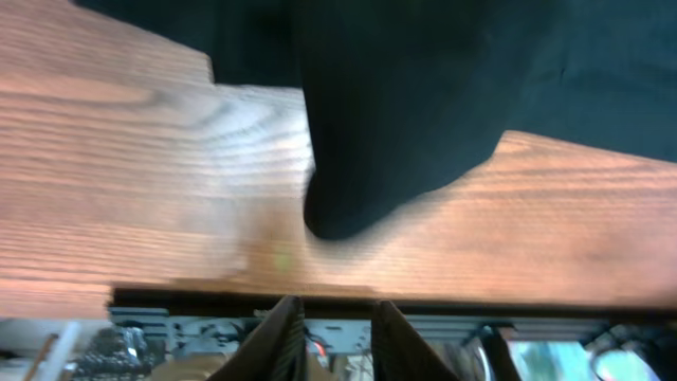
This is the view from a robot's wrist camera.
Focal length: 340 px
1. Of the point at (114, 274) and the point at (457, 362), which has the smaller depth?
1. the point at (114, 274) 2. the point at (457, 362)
1
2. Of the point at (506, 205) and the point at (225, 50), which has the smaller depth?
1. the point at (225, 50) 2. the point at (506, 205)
1
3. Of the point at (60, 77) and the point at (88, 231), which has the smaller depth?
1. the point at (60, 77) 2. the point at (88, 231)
1
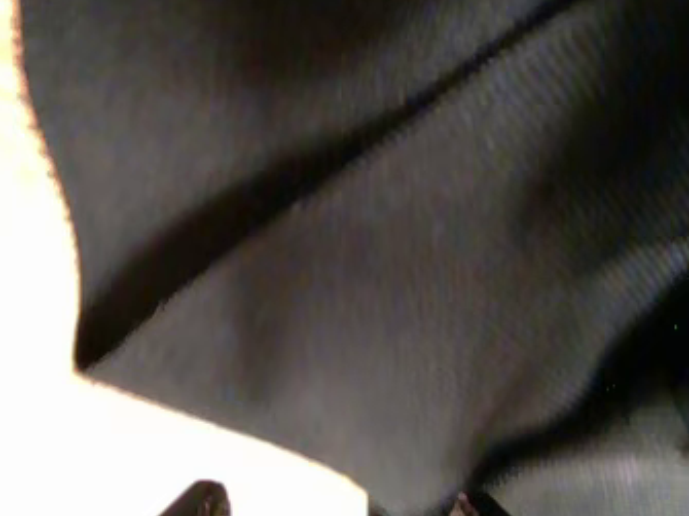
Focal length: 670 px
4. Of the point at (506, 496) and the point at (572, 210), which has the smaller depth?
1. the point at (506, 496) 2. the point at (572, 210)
2
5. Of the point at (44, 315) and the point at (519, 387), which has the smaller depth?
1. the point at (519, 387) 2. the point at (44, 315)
1
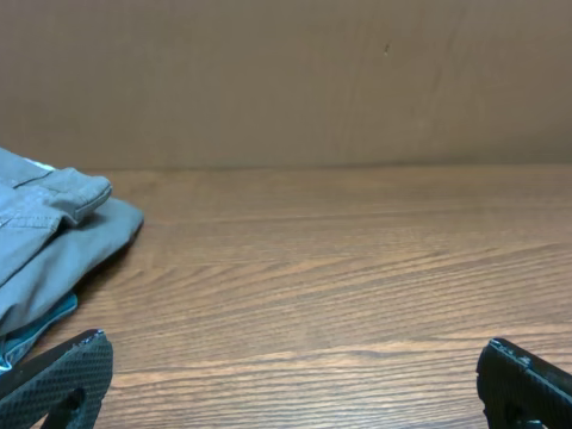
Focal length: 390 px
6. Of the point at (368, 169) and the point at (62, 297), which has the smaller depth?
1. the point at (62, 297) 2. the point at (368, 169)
1
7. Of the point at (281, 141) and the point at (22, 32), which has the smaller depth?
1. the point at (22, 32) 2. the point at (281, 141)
1
